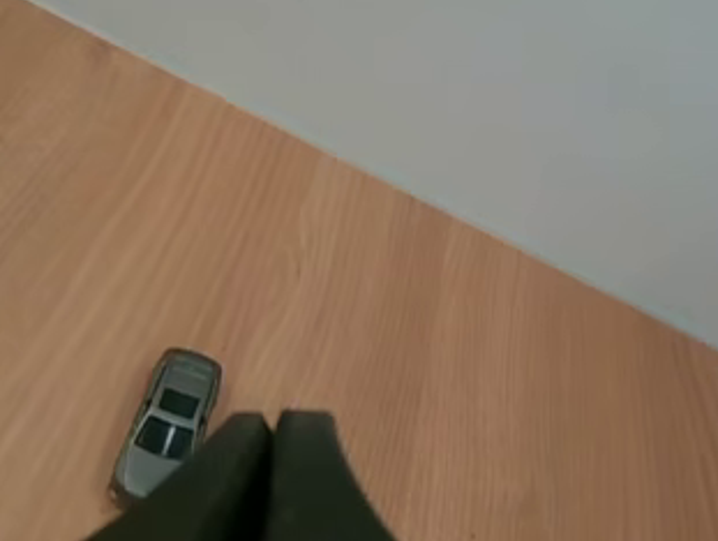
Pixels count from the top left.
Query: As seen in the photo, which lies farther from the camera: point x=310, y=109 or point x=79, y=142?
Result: Point x=310, y=109
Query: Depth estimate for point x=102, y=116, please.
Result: 44.2 cm
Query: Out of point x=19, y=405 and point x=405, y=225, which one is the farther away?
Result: Point x=405, y=225
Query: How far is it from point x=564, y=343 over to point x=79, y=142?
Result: 27.3 cm
